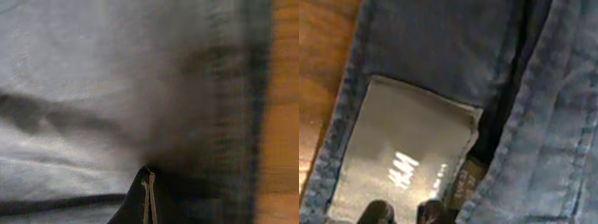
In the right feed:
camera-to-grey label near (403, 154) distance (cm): 11.8
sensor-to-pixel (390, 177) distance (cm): 11.9
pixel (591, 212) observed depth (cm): 14.0
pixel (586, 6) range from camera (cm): 12.2
